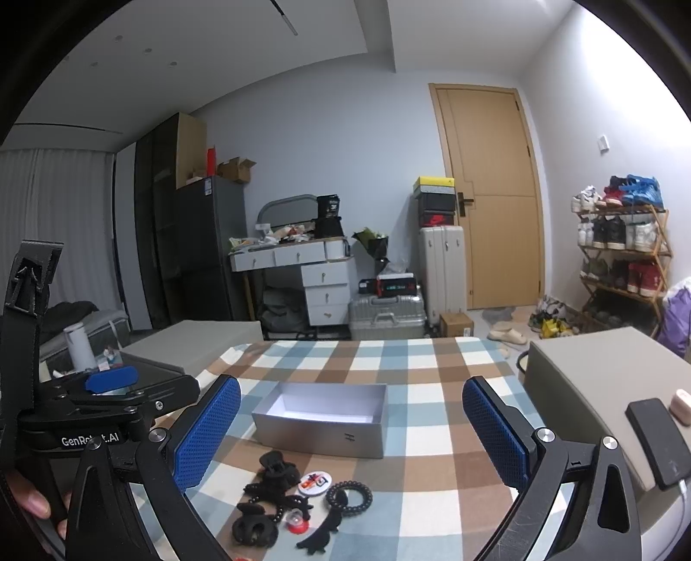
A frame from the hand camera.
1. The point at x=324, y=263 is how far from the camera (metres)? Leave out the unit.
1.87
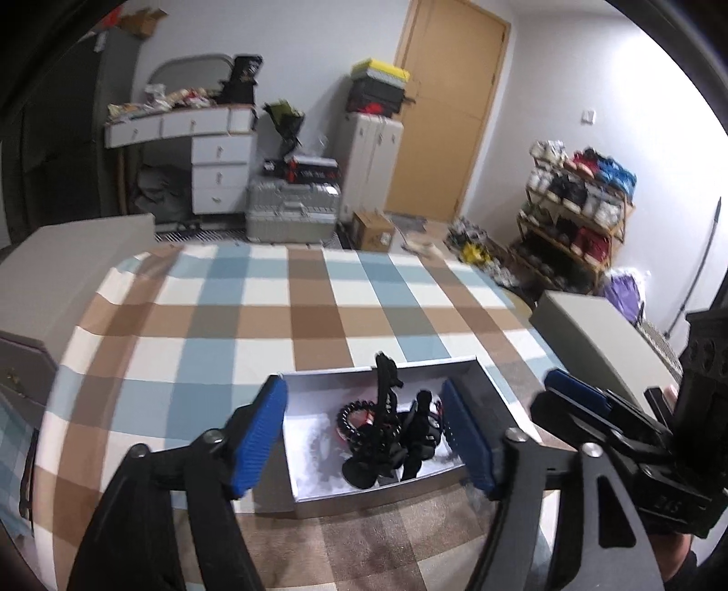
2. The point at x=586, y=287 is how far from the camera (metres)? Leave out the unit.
1.15
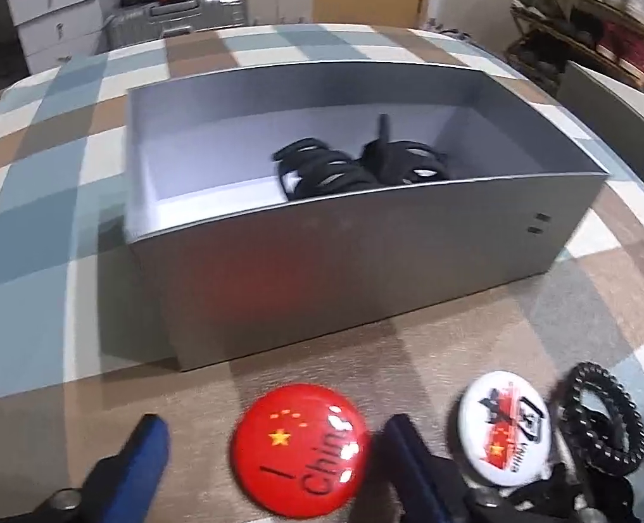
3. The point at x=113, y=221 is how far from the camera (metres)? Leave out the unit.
0.17
